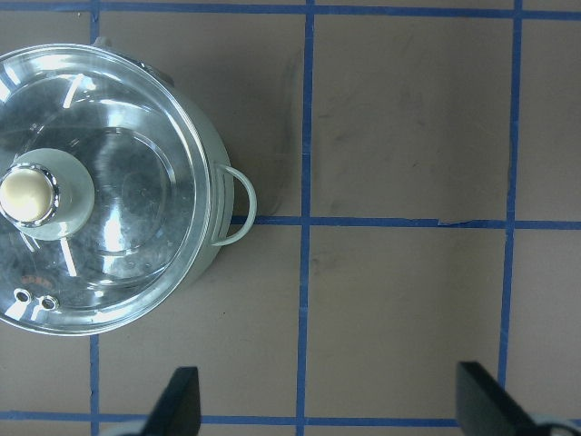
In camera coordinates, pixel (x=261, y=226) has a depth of 0.483 m.
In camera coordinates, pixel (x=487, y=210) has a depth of 0.484 m.
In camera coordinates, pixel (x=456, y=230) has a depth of 0.485 m.
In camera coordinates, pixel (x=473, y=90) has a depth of 0.476 m.
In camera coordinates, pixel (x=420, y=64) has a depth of 0.474 m.
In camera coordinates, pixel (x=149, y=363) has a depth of 0.492 m.
